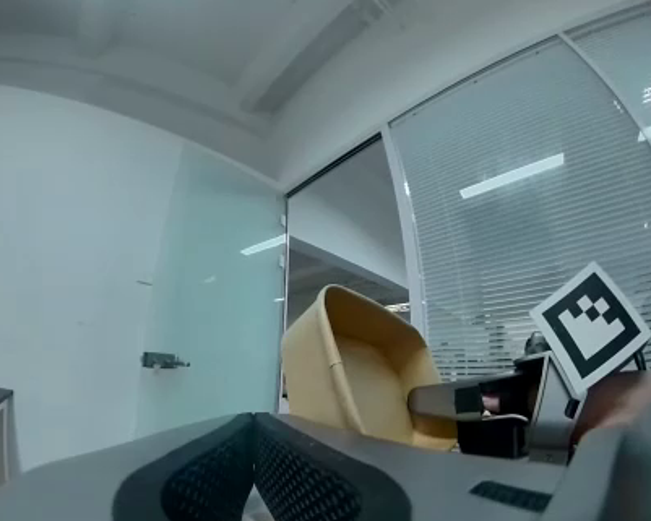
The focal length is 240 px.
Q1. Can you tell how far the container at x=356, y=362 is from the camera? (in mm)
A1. 213 mm

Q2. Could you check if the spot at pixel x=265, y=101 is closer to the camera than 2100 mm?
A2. no

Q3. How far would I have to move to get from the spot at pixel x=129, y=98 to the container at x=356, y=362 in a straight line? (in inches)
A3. 100.2 in

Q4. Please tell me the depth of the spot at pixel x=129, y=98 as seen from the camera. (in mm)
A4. 1487 mm

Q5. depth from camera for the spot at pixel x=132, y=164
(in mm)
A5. 1281 mm

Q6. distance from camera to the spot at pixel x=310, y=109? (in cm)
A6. 238.3 cm

